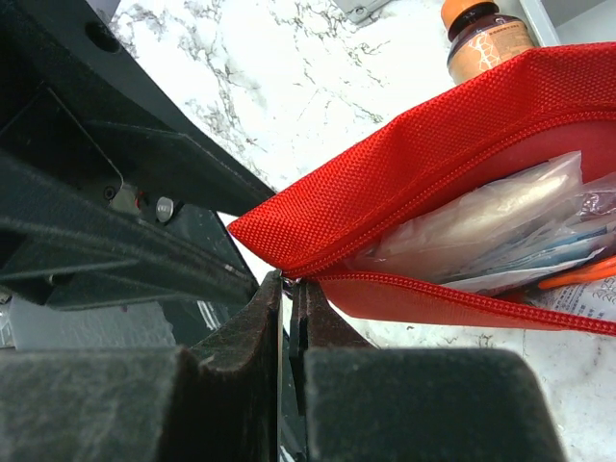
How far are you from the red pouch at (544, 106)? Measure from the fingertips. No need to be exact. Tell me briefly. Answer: The red pouch at (544, 106) lies roughly 10 centimetres from the fingertips.
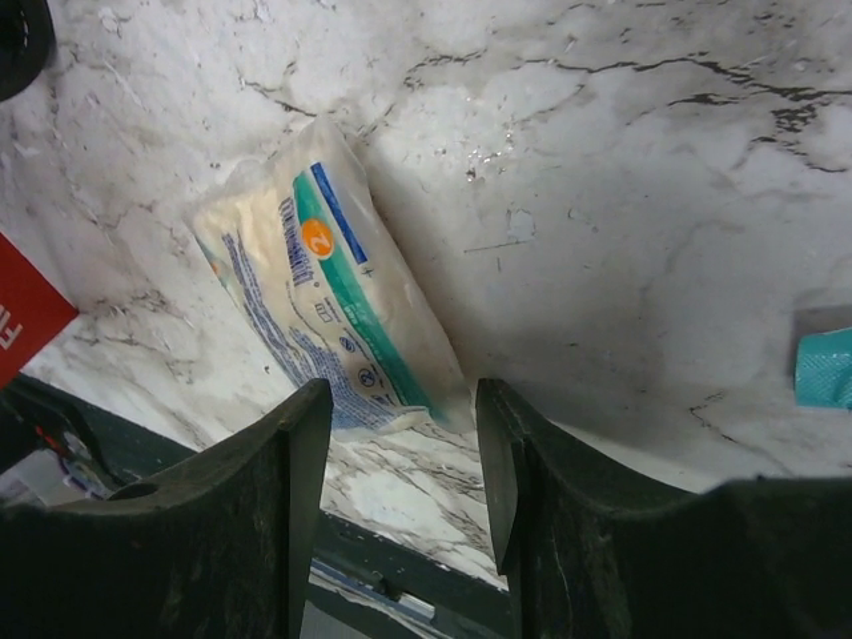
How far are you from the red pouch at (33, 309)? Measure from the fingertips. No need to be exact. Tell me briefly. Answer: The red pouch at (33, 309) lies roughly 20 centimetres from the fingertips.
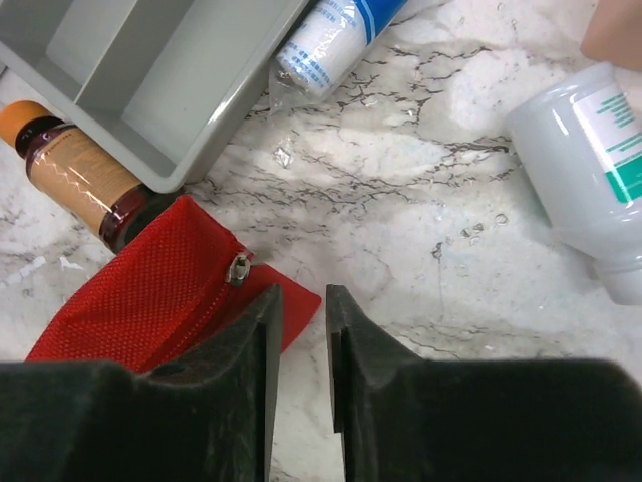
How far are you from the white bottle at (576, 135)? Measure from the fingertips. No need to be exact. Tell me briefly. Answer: The white bottle at (576, 135) lies roughly 12 centimetres from the fingertips.
